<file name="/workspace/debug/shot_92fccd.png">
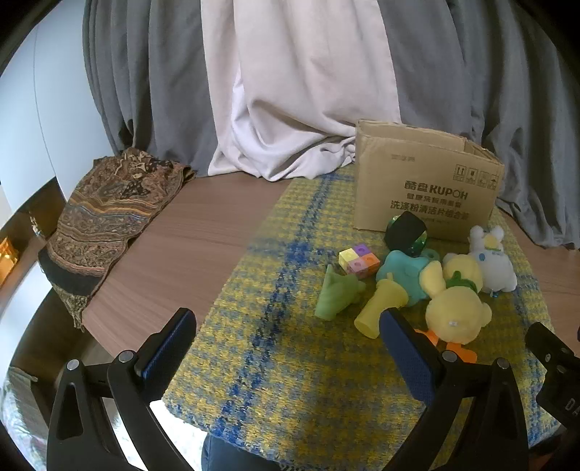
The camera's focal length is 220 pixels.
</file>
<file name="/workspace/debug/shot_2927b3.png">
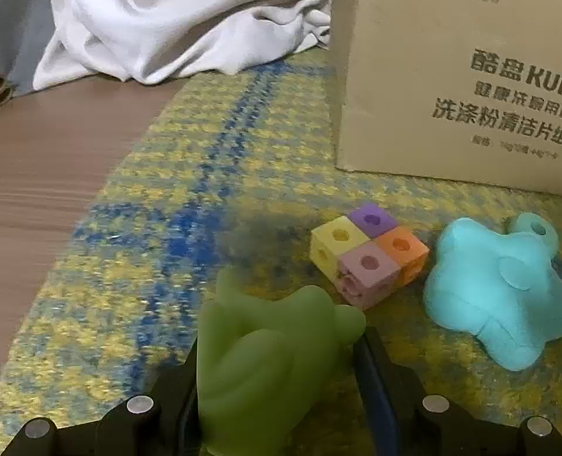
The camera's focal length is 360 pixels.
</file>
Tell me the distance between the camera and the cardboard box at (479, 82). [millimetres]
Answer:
172
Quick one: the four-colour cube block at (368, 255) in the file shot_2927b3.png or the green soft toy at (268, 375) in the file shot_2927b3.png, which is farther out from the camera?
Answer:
four-colour cube block
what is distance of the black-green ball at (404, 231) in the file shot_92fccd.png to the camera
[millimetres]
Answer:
263
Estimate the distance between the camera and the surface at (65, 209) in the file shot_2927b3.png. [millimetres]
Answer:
215
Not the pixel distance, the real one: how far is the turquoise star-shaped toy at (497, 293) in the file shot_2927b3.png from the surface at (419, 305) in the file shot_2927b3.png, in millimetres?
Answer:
38
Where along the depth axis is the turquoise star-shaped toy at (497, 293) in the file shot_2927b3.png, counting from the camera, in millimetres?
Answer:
130
